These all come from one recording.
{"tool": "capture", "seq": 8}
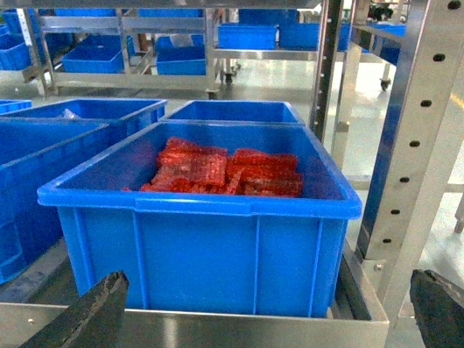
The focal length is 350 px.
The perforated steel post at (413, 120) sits 42.2 centimetres from the camera.
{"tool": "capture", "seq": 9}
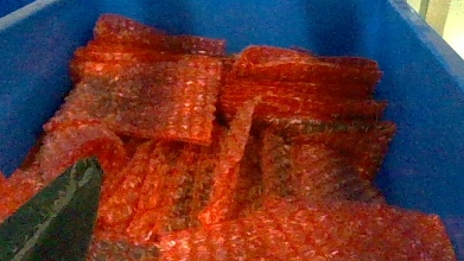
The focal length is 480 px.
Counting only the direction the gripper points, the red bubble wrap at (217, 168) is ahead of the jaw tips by 17.9 centimetres.
